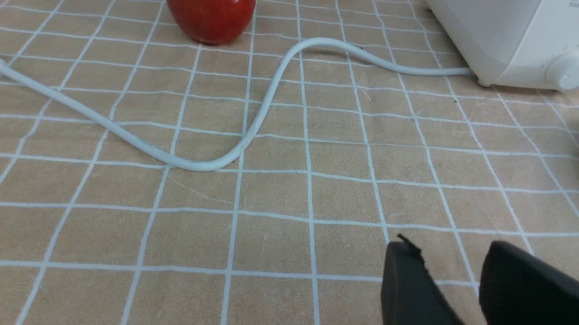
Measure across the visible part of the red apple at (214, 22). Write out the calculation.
Actual size ≈ 6.6 cm
Opposite edges: (176, 22), (249, 22)
Apparent size = 249 - 176 = 73 px
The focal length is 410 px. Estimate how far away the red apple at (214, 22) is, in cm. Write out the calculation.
Depth = focal length × actual size / apparent size = 410 × 6.6 / 73 = 37.1 cm
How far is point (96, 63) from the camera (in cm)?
34.8
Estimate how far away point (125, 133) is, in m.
0.289
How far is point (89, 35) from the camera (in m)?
0.378
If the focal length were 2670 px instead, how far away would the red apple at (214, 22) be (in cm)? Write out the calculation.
Depth = focal length × actual size / apparent size = 2670 × 6.6 / 73 = 241.4 cm
